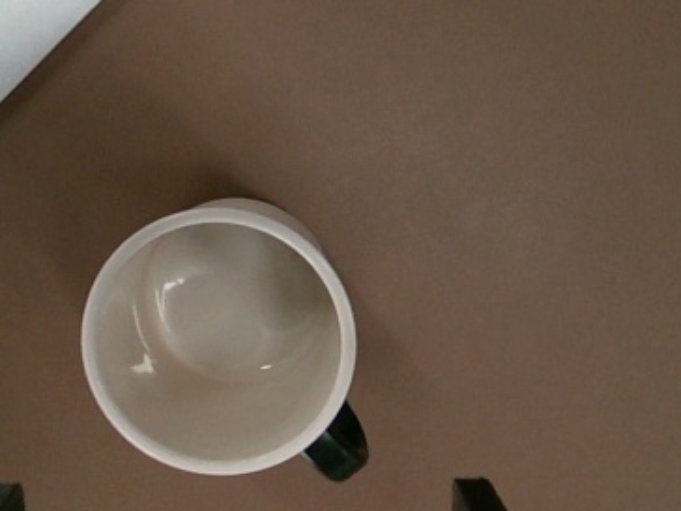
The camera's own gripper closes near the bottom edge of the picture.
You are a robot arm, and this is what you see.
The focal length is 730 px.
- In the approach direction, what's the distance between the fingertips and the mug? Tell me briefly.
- Close to 6.7 inches.
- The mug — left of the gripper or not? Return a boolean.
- true
